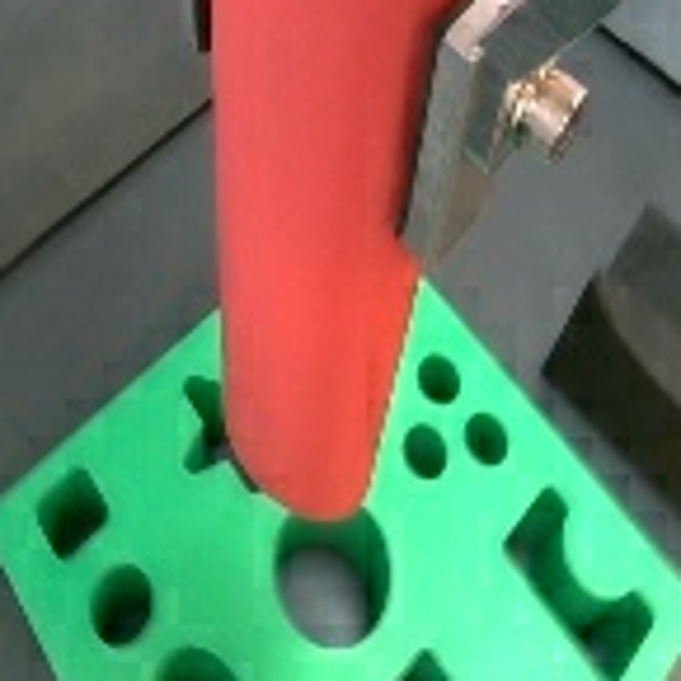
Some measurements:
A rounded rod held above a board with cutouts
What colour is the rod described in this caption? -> Red
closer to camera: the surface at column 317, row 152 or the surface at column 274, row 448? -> the surface at column 317, row 152
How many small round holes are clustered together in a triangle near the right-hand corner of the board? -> There are three small round holes in the cluster.
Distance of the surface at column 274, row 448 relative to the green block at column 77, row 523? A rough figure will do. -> about 192 millimetres
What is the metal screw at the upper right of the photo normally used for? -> A screw is normally used for fastening parts together.
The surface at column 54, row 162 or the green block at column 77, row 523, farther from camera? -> the surface at column 54, row 162
